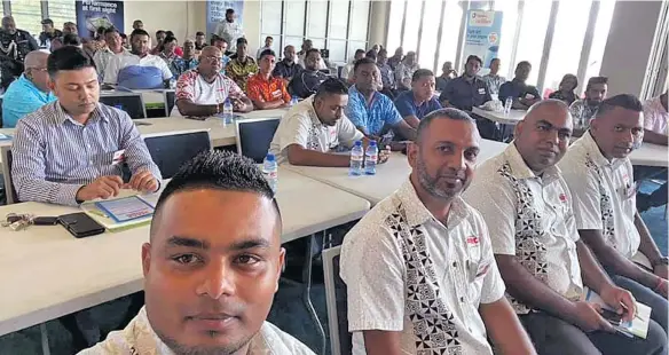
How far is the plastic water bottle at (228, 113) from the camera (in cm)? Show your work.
Opposite edges: (227, 98), (227, 124)
Real span ≈ 21.8 cm
Apparent span = 124 − 98 = 26 px
Focal length ≈ 480 px
Distance from the camera = focal length × real span / apparent span = 480 × 21.8 / 26 = 402.5 cm
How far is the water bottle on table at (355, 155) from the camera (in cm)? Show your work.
Opposite edges: (358, 140), (355, 176)
Real span ≈ 20.9 cm
Apparent span = √((358 − 355)² + (176 − 140)²) = 36 px
Distance from the camera = focal length × real span / apparent span = 480 × 20.9 / 36 = 278.7 cm
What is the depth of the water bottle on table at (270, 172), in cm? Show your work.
Opposite edges: (273, 153), (272, 191)
Real span ≈ 18.6 cm
Apparent span = √((273 − 272)² + (191 − 153)²) = 38 px
Distance from the camera = focal length × real span / apparent span = 480 × 18.6 / 38 = 234.9 cm
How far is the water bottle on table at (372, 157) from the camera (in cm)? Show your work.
Opposite edges: (373, 139), (369, 175)
Real span ≈ 21.0 cm
Apparent span = √((373 − 369)² + (175 − 139)²) = 36 px
Distance from the camera = focal length × real span / apparent span = 480 × 21.0 / 36 = 280.0 cm
